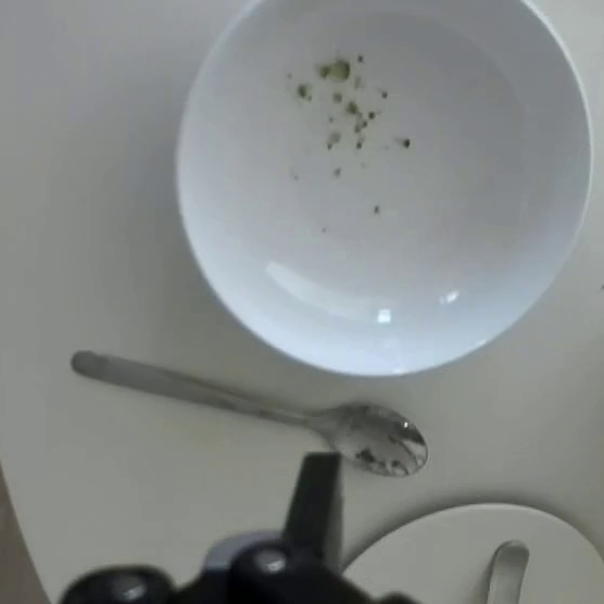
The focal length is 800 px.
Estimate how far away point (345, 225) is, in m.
0.387
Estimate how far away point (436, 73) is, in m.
0.362
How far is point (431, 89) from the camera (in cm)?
36.7
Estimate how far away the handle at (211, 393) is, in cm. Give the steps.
Actual size ≈ 12.1 cm
Opposite edges: (72, 360), (308, 417)
Size in pixels = √((308 − 72)² + (417 − 360)²) = 243 px
Distance from the camera = focal length × actual size / size in pixels = 800 × 12.1 / 243 = 39.8 cm
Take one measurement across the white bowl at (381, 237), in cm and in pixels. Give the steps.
Actual size ≈ 17.8 cm
Opposite edges: (178, 187), (589, 187)
Size in pixels = 589 − 178 = 411 px
